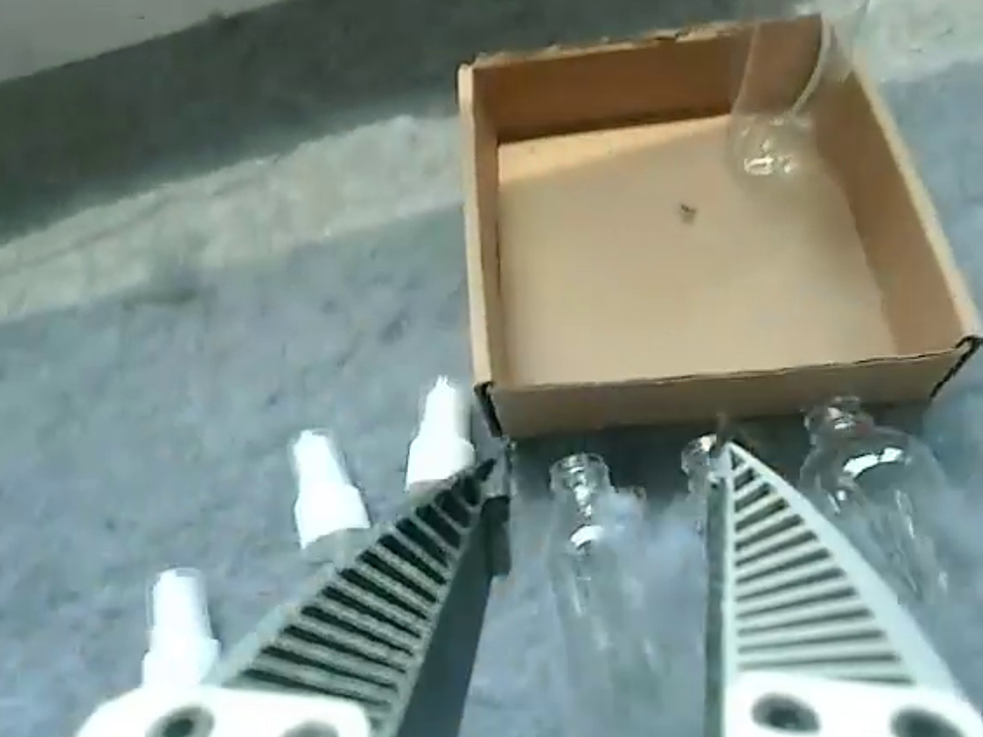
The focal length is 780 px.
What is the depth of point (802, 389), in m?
0.249
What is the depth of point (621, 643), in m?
0.238
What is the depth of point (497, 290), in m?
0.294
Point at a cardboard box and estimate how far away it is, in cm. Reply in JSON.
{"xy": [652, 288], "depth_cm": 29.8}
